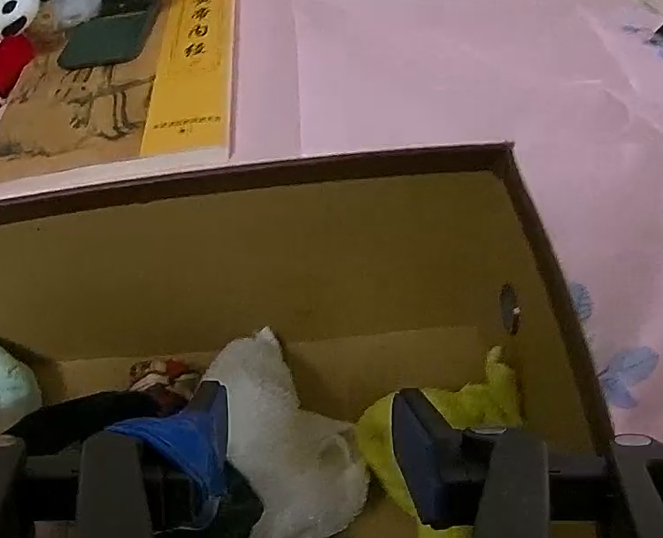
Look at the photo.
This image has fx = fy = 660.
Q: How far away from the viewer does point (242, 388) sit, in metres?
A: 0.230 metres from the camera.
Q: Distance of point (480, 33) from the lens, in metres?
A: That's 0.453 metres.
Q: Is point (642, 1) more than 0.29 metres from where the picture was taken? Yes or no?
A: yes
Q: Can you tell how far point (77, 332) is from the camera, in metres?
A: That's 0.287 metres.
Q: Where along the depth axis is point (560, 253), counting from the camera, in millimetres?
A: About 325 millimetres from the camera.
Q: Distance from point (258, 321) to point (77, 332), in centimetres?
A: Close to 8.5 centimetres.
